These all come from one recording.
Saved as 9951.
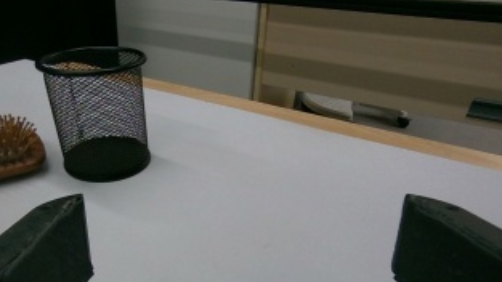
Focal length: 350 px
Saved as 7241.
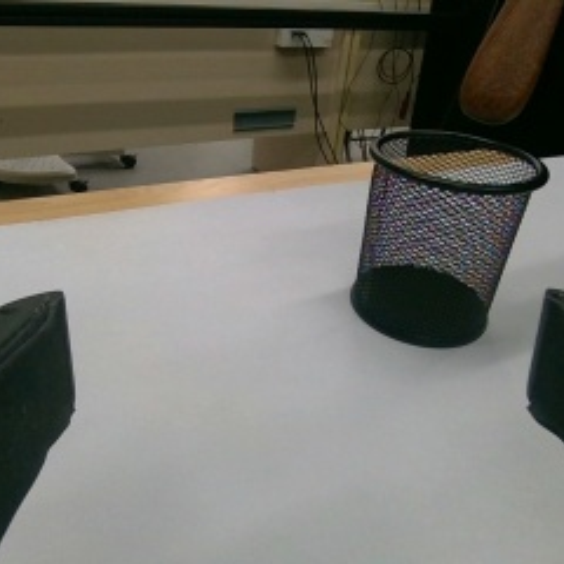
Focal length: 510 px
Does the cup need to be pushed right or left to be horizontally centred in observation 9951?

Right.

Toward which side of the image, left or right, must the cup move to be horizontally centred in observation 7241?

Left.

